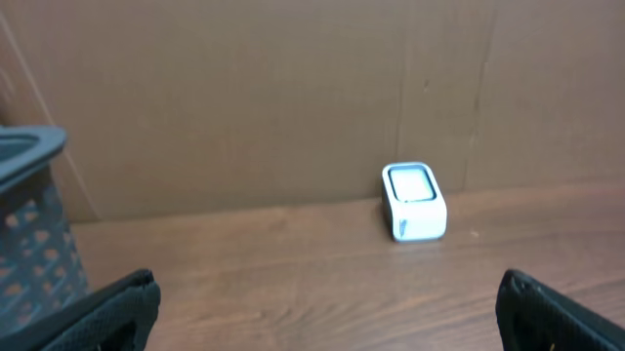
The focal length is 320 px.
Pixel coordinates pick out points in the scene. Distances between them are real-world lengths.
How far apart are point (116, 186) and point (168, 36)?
1.115ft

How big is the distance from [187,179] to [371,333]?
468 mm

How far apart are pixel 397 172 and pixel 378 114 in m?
0.113

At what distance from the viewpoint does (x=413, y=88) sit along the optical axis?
0.565 metres

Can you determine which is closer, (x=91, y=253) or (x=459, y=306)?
(x=459, y=306)

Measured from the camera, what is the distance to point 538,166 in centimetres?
64.1

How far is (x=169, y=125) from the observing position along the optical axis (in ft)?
1.977

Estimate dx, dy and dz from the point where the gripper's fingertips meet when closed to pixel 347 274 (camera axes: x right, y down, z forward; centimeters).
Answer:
(5.1, 11.5, 38.6)

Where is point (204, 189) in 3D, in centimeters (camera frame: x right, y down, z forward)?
(-23.1, 2.8, 66.9)

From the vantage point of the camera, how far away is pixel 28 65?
552 mm

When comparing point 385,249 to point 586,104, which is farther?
point 586,104

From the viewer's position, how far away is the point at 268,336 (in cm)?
39.8

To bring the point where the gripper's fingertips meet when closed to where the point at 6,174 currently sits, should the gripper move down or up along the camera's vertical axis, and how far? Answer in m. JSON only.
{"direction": "up", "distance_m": 0.035}

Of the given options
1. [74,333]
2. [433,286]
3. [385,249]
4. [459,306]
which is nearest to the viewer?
[74,333]

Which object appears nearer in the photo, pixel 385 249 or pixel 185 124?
pixel 385 249

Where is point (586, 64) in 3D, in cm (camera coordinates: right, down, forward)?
(47.5, -19.6, 54.8)

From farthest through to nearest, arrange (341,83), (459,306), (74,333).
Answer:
(341,83) > (459,306) > (74,333)

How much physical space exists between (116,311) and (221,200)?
622mm

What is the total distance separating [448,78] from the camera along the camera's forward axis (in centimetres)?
55.7

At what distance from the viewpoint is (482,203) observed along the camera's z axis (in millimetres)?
620

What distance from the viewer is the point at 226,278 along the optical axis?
0.491 metres

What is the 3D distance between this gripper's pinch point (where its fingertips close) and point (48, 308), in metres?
0.304

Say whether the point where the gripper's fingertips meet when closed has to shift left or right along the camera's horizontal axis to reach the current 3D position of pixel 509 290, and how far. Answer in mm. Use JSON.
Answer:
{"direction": "right", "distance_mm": 49}

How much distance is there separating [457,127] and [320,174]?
0.913 feet

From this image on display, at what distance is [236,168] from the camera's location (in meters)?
0.645

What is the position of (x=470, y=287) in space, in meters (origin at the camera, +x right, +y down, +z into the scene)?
(0.220, 0.156, 0.443)

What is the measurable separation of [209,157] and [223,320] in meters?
0.325
